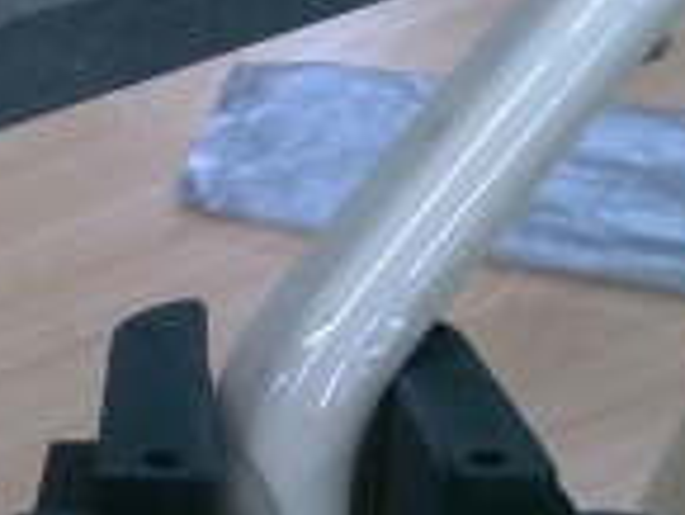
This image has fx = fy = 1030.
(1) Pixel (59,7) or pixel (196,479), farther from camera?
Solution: pixel (59,7)
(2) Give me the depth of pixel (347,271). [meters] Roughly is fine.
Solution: 0.09 m
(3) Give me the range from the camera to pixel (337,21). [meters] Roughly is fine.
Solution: 0.55 m
